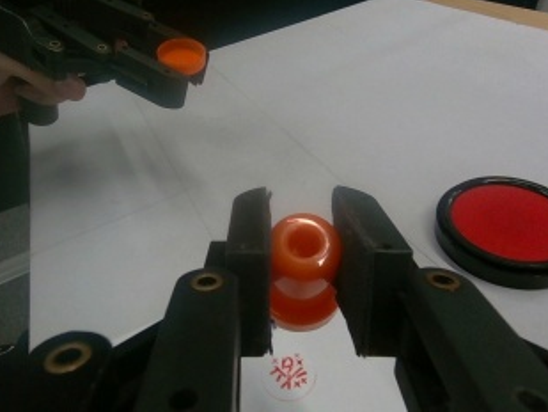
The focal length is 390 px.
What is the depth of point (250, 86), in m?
0.383
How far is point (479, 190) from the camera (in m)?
0.213
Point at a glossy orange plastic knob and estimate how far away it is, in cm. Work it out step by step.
Pixel: (305, 256)
Endpoints: (306, 213), (306, 329)
Span in the image = 329 − 213 = 116 px
Physical span ≈ 2.7 cm
Depth = focal length × physical span / span in the image = 390 × 2.7 / 116 = 9.1 cm
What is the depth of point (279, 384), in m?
0.162
